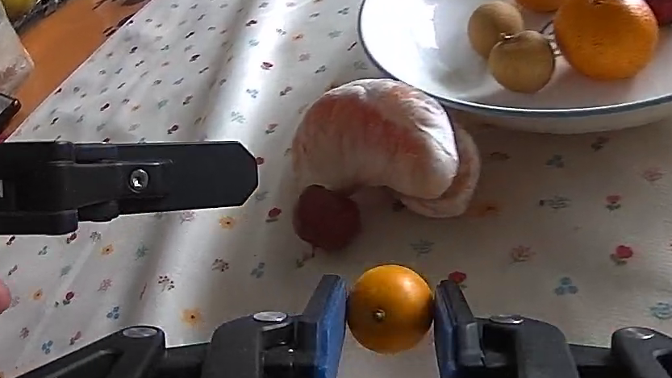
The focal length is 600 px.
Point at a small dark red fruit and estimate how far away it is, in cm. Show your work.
Position in the image: (325, 218)
Opposite edges: (295, 206), (357, 233)
Span in pixels = √((357 - 295)² + (233 - 206)²) = 68 px
True span ≈ 2.6 cm
Depth = focal length × true span / span in pixels = 600 × 2.6 / 68 = 22.9 cm
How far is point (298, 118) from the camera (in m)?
0.31
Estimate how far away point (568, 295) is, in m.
0.19
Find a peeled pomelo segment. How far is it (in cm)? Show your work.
Position in the image: (374, 130)
Opposite edges: (373, 185), (380, 79)
Span in pixels = √((380 - 373)² + (185 - 79)²) = 106 px
True span ≈ 3.9 cm
Depth = focal length × true span / span in pixels = 600 × 3.9 / 106 = 22.1 cm
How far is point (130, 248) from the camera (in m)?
0.27
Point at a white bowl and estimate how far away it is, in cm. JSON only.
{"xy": [415, 14], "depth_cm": 30.3}
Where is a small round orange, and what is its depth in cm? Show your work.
Position in the image: (392, 301)
Opposite edges: (386, 353), (393, 264)
Span in pixels = √((393 - 386)² + (353 - 264)²) = 89 px
True span ≈ 1.9 cm
Depth = focal length × true span / span in pixels = 600 × 1.9 / 89 = 12.8 cm
